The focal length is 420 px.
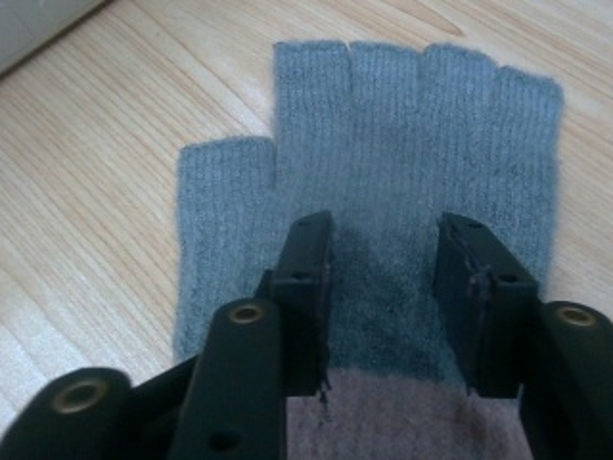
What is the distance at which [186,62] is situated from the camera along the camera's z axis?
0.15 meters

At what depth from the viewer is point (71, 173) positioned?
0.437 ft

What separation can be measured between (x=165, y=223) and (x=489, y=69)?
0.10 metres

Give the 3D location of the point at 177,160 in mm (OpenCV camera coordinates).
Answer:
(-39, -21, 132)

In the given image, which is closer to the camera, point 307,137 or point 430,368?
point 430,368

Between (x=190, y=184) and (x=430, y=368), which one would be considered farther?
(x=190, y=184)

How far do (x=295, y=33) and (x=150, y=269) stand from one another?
94mm

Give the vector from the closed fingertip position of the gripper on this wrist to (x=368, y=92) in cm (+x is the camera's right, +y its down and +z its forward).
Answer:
(-0.2, -4.6, 0.2)

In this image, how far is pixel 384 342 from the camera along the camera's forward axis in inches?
3.41

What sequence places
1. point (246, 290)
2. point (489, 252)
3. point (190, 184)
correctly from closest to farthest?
1. point (489, 252)
2. point (246, 290)
3. point (190, 184)

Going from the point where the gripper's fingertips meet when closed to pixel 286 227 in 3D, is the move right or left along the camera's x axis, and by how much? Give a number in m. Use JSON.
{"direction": "left", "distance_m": 0.024}

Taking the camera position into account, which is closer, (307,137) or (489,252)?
(489,252)

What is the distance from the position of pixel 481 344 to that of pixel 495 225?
3.9 centimetres

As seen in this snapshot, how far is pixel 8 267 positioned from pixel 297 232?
90mm

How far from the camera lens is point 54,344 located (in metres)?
0.11

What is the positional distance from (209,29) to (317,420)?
0.438 ft

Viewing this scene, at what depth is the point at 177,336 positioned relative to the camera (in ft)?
0.36

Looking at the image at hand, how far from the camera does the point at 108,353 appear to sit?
0.11 m

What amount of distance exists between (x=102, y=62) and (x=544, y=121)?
0.15 m

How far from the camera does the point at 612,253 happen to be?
11.1 cm

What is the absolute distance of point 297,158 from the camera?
106 mm

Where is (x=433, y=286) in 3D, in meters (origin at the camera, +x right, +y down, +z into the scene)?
(0.028, 0.013, 0.090)

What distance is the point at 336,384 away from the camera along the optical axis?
104 mm

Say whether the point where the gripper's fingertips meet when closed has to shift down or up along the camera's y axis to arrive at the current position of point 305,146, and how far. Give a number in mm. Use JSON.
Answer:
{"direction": "up", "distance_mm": 30}

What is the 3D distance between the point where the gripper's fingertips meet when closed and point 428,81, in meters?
0.05

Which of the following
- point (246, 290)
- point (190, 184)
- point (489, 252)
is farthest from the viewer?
point (190, 184)

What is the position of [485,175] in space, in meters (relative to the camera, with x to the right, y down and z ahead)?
(0.044, -0.013, 0.099)
